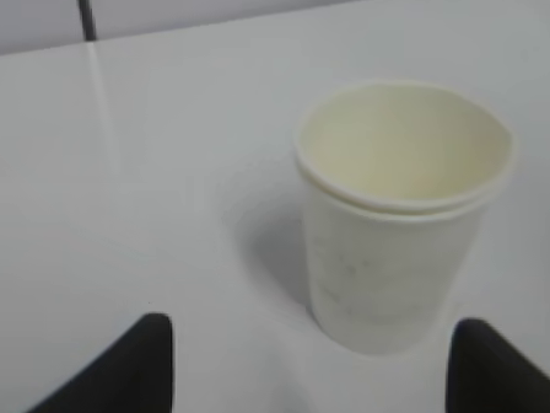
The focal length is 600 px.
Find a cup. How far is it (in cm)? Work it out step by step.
Position in the image: (405, 162)
Endpoints: (317, 320), (437, 87)
Apparent size = sqrt((437 - 317)^2 + (320 - 87)^2) = 262 px
Actual size: about 10.0 cm
Distance = focal length * actual size / apparent size = 600 * 10.0 / 262 = 22.9 cm
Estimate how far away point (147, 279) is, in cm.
25.9
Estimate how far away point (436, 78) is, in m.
0.407
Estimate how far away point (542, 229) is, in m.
0.291
